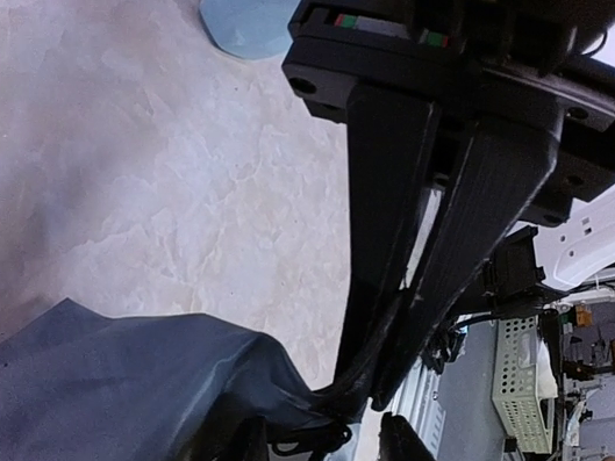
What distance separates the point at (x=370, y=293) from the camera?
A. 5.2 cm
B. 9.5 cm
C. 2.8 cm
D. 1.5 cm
B. 9.5 cm
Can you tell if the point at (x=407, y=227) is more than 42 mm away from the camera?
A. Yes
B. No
A. Yes
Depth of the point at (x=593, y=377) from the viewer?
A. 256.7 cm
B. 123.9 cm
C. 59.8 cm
A. 256.7 cm
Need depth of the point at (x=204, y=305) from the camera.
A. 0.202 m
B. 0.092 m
A. 0.202 m
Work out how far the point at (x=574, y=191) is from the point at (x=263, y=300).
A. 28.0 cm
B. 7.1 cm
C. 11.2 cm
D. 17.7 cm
D. 17.7 cm
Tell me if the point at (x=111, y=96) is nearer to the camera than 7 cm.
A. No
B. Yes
A. No
